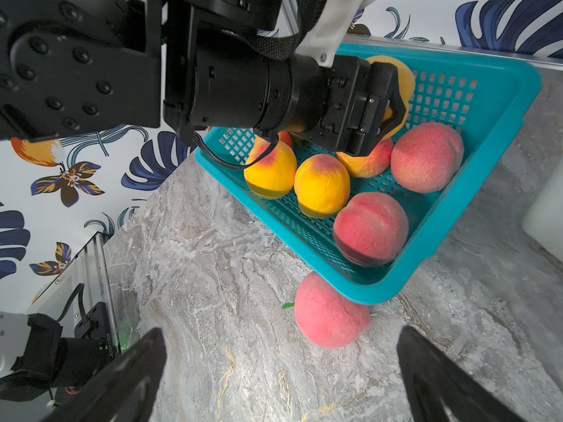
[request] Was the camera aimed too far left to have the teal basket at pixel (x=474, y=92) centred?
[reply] yes
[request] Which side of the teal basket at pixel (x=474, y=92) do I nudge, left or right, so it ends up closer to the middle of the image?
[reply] right
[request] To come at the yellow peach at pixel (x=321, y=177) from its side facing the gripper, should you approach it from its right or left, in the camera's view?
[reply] left
